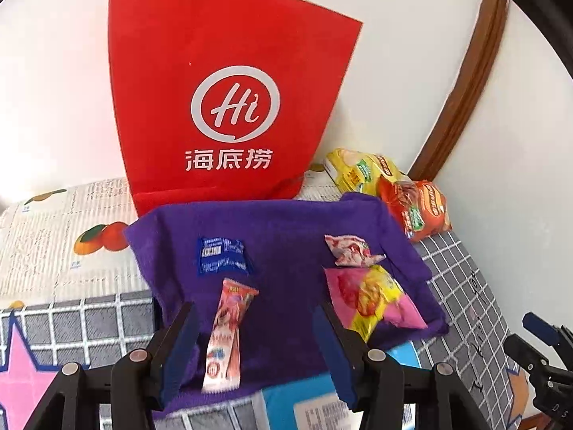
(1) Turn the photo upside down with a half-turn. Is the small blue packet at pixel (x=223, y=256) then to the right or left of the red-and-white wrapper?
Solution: right
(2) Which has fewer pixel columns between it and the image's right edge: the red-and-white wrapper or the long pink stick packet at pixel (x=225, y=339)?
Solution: the red-and-white wrapper
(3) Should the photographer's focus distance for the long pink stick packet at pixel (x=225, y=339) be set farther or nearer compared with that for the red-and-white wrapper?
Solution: nearer
